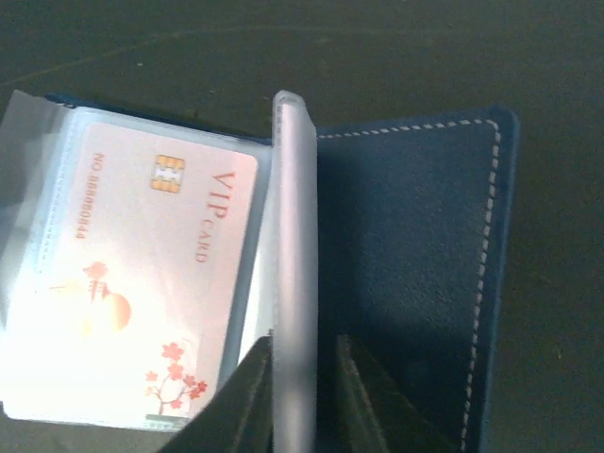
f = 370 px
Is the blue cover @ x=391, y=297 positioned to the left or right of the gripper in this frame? right
